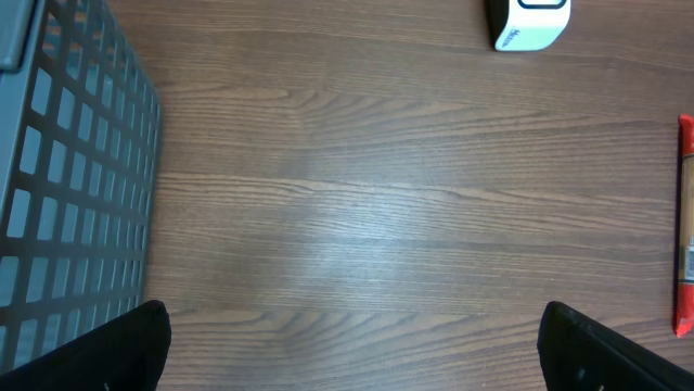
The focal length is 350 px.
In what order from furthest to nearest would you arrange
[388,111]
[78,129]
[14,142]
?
[388,111] > [78,129] > [14,142]

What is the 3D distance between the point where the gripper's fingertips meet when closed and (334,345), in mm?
350

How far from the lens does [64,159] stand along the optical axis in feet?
0.752

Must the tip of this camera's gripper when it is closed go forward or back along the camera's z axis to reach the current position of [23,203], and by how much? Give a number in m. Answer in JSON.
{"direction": "forward", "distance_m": 0.100}

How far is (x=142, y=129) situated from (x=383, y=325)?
34.8 cm

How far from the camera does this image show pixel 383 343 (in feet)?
1.381

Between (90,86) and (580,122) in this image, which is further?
(580,122)

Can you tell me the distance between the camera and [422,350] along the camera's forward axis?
0.424 metres

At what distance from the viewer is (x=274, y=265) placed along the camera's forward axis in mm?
425

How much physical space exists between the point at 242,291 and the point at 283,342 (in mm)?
77

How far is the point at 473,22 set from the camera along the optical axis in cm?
52.5

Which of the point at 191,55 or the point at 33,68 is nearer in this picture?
the point at 33,68

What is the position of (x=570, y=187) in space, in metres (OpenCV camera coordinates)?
(0.309, -0.013, 0.489)

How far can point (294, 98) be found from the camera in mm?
470

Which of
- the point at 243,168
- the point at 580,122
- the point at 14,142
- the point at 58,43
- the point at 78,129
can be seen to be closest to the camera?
the point at 14,142

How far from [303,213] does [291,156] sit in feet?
0.246

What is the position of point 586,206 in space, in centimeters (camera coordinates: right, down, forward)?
(32.8, 1.4, 48.6)

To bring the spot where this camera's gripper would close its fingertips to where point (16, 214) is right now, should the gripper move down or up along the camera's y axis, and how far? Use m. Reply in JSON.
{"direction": "up", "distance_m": 0.024}

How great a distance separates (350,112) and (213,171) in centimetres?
19.3

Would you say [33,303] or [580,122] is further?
[580,122]

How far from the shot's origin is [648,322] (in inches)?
18.23

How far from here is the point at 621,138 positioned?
514 millimetres

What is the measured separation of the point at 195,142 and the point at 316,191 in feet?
0.537

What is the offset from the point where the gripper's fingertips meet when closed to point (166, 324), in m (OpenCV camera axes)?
(-0.050, 0.002, 0.002)

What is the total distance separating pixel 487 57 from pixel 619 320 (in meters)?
0.403

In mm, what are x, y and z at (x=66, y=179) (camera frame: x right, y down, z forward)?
(-188, -11, 231)

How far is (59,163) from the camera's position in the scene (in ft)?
0.731
